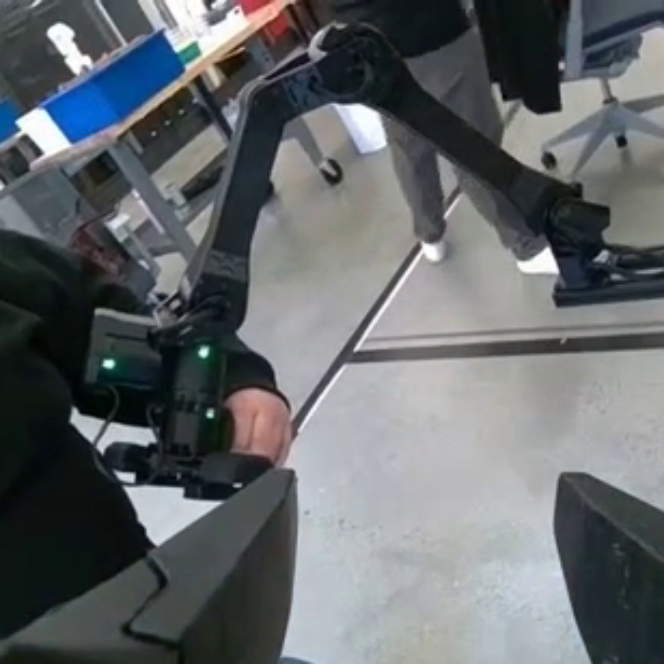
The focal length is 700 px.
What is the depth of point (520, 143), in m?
3.367
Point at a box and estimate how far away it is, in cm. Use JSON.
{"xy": [115, 89], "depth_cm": 305.2}
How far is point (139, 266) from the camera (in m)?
3.506
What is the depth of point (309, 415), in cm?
252.3
